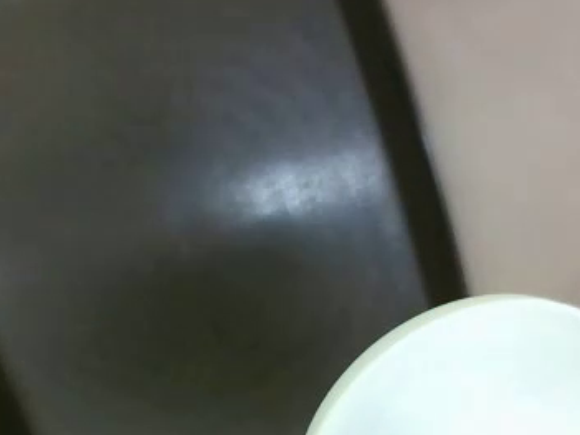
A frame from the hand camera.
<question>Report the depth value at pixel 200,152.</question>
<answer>32.0 cm.</answer>
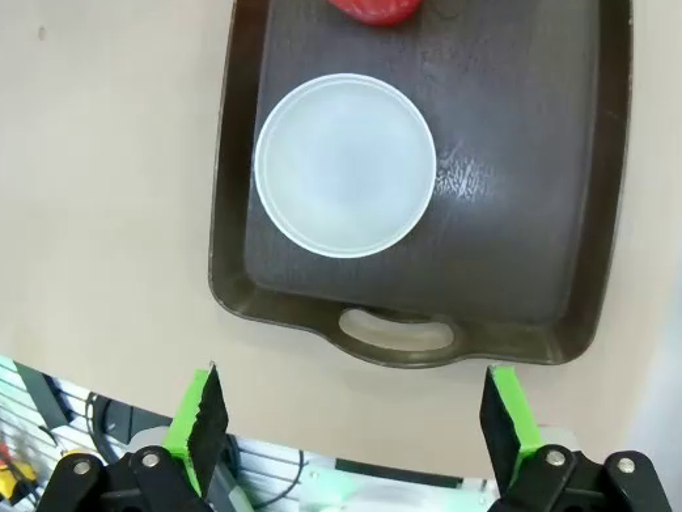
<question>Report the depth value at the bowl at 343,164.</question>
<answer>33.2 cm.</answer>
